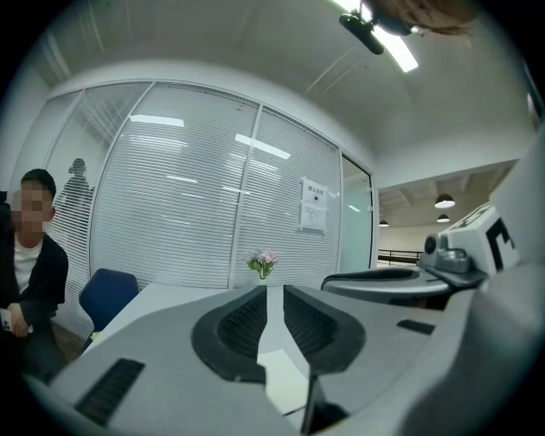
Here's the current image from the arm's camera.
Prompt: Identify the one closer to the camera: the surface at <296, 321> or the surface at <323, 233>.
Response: surface at <296, 321>

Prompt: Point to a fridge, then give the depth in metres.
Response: No fridge visible

